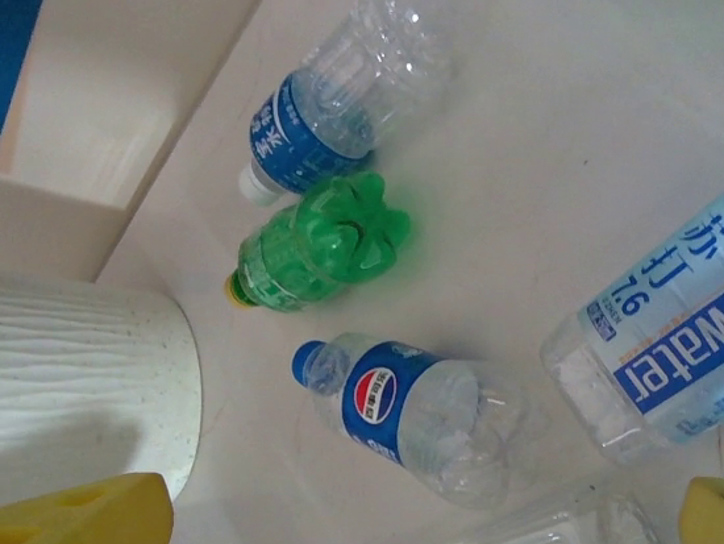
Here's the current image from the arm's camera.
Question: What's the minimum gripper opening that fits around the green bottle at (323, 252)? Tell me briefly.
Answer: 5.2 cm or so.

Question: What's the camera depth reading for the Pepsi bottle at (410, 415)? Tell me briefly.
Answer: It's about 22.4 cm away.

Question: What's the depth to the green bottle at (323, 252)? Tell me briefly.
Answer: Looks like 27.1 cm.

